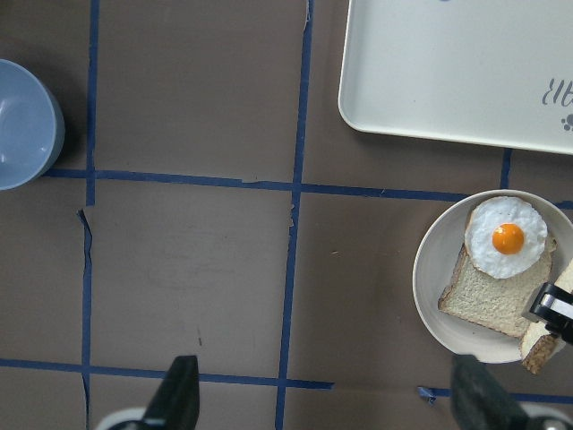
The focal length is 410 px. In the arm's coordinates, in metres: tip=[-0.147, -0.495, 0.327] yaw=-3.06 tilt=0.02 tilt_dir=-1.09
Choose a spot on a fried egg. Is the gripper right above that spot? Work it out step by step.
Fried egg: at (506, 232)
Where the gripper would land: (301, 240)
Error right in the picture ≈ 0.222 m
Error up in the picture ≈ 0.012 m
Picture right, in the arm's axes = (cos(yaw), sin(yaw)) = (cos(-3.06), sin(-3.06)) = (-0.997, -0.082)
Picture up, in the arm's axes = (-sin(yaw), cos(yaw)) = (0.082, -0.997)
Move = error right * picture right + error up * picture up = 0.222 * (-0.997, -0.082) + 0.012 * (0.082, -0.997) = (-0.220, -0.030) m
New position = tip + move = (-0.147, -0.495) + (-0.220, -0.030) = (-0.367, -0.525) m
Length of the move = sqrt((-0.220)^2 + (-0.030)^2) = 0.222 m
Lined up (within 0.02 m)? 0.222 >= 0.02, so no
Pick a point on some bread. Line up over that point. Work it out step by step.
Bread: at (490, 302)
Where the gripper would land: (301, 240)
Error right in the picture ≈ 0.214 m
Error up in the picture ≈ -0.071 m
Picture right, in the arm's axes = (cos(yaw), sin(yaw)) = (cos(-3.06), sin(-3.06)) = (-0.997, -0.082)
Picture up, in the arm's axes = (-sin(yaw), cos(yaw)) = (0.082, -0.997)
Move = error right * picture right + error up * picture up = 0.214 * (-0.997, -0.082) + (-0.071) * (0.082, -0.997) = (-0.219, 0.053) m
New position = tip + move = (-0.147, -0.495) + (-0.219, 0.053) = (-0.366, -0.442) m
Length of the move = sqrt((-0.219)^2 + 0.053^2) = 0.225 m
Lined up before moving (within 0.02 m)? 0.225 >= 0.02, so no
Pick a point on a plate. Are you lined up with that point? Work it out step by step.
Plate: at (462, 336)
Where the gripper would land: (301, 240)
Error right in the picture ≈ 0.187 m
Error up in the picture ≈ -0.114 m
Picture right, in the arm's axes = (cos(yaw), sin(yaw)) = (cos(-3.06), sin(-3.06)) = (-0.997, -0.082)
Picture up, in the arm's axes = (-sin(yaw), cos(yaw)) = (0.082, -0.997)
Move = error right * picture right + error up * picture up = 0.187 * (-0.997, -0.082) + (-0.114) * (0.082, -0.997) = (-0.196, 0.098) m
New position = tip + move = (-0.147, -0.495) + (-0.196, 0.098) = (-0.343, -0.397) m
Length of the move = sqrt((-0.196)^2 + 0.098^2) = 0.219 m
Lined up (within 0.02 m)? 0.219 >= 0.02, so no
